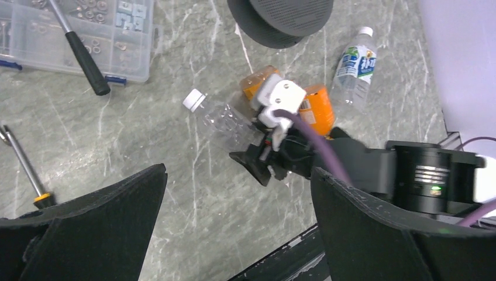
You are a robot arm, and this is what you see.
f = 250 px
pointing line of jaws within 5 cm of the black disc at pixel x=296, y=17 No
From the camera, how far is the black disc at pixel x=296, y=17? Roughly 44.3 cm
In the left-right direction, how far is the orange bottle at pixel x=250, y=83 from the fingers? Right: 0.9 cm
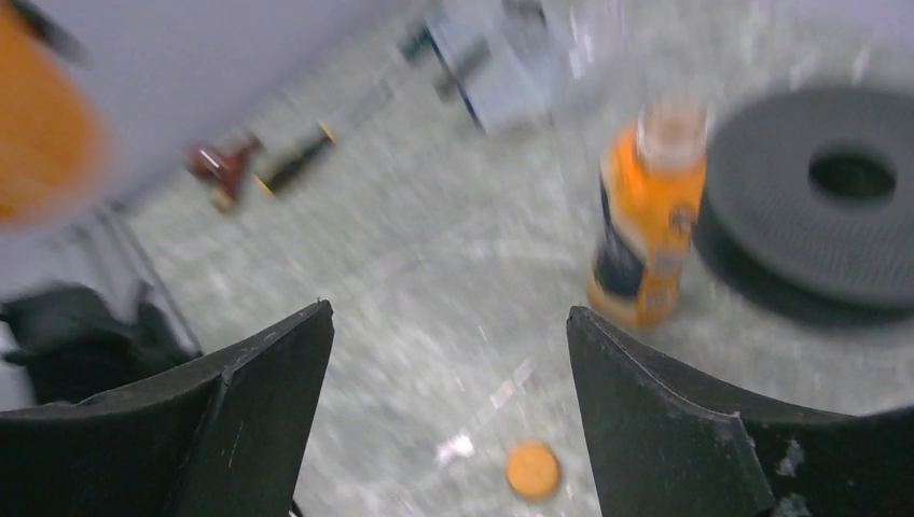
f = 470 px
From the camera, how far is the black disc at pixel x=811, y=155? Roughly 35.4 cm
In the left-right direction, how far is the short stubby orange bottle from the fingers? Right: 9.8 cm
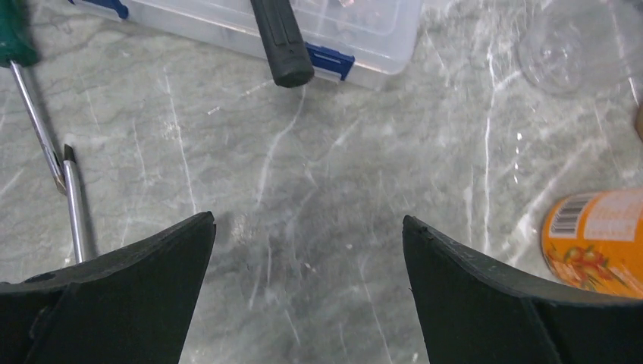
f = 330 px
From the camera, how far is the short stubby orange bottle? Roughly 17.7 cm
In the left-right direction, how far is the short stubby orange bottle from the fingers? Right: 15.4 cm
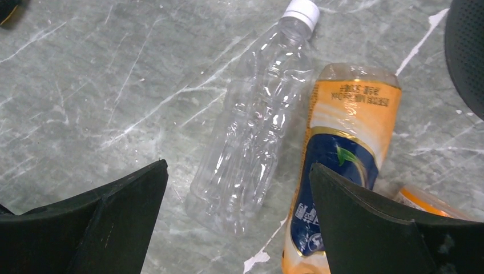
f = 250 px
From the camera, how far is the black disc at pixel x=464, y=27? Roughly 22.3 cm
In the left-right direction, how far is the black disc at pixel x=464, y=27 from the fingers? Right: 20.4 cm
